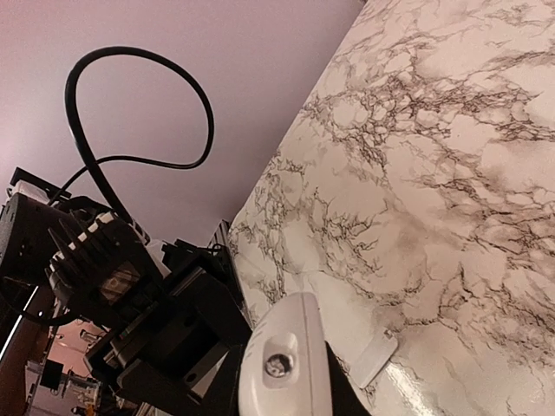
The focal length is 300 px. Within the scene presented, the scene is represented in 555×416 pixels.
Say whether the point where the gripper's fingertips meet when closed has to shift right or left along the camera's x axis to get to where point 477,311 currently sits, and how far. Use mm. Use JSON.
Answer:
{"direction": "right", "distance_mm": 151}

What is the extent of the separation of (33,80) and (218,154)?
20.39 inches

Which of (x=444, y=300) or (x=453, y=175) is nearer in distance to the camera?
(x=444, y=300)

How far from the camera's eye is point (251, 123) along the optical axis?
2.288ft

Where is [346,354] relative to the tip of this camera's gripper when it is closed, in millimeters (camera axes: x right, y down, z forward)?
(73, 97, 172)

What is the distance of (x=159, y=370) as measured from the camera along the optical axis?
0.14 meters

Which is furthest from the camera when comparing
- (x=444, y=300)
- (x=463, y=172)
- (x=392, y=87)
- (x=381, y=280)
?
(x=392, y=87)

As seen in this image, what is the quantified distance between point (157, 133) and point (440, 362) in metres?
0.68

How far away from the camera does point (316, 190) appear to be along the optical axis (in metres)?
0.45

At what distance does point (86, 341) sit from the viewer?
3.15 meters

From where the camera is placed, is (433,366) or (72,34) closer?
(433,366)

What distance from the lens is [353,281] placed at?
0.30m

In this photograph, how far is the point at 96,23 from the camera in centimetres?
51.8

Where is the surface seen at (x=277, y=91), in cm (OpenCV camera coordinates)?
(1.8, -27.6, 68.7)

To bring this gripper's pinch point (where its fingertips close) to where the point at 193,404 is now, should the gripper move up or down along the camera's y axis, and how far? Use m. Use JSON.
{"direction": "down", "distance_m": 0.045}

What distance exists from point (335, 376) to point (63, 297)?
8.5 centimetres

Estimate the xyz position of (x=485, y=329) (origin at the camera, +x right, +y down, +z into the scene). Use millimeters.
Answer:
(154, 89, 163)

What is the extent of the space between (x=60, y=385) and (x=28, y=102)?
3217mm

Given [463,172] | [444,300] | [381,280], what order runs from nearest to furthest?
1. [444,300]
2. [463,172]
3. [381,280]

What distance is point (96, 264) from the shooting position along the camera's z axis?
0.09 m

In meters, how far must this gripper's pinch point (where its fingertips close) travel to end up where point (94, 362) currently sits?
0.11

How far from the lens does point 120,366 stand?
0.13 metres

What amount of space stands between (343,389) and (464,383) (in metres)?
0.17

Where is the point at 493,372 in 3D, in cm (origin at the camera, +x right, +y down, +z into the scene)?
(15.2, 11.3, 14.2)

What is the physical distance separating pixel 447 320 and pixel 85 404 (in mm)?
3465

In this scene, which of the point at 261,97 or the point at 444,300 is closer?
the point at 444,300

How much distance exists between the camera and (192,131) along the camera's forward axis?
66.9 centimetres
